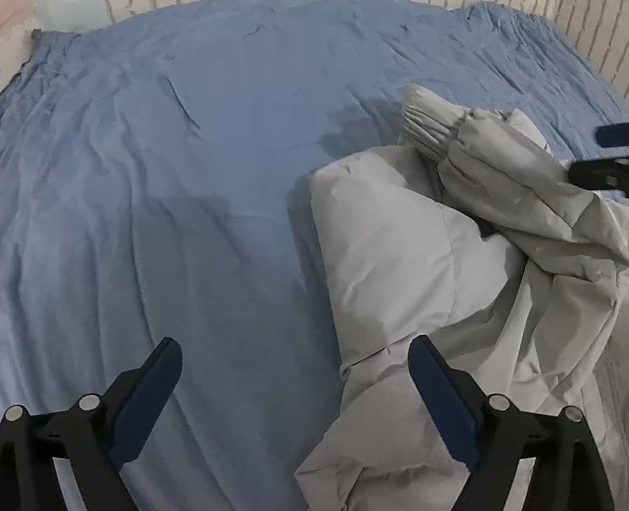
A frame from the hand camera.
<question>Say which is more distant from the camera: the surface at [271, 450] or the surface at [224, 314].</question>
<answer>surface at [224, 314]</answer>
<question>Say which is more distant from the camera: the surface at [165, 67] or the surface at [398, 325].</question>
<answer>surface at [165, 67]</answer>
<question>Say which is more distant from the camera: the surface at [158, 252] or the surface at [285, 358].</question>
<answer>surface at [158, 252]</answer>
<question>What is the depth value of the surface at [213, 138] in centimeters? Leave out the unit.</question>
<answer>31.9</answer>
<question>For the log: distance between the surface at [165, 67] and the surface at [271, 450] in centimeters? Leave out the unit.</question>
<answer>59.3</answer>
